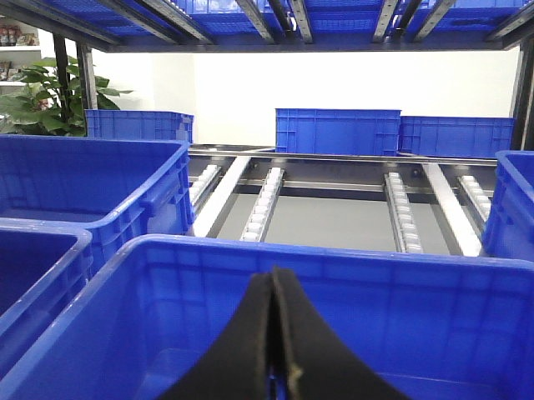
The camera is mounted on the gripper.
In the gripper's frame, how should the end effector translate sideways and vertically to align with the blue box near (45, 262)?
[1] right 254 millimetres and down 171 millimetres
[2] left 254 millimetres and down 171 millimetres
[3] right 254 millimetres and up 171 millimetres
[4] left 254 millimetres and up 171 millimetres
2
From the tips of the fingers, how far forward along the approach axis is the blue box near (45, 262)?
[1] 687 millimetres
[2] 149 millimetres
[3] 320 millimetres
3
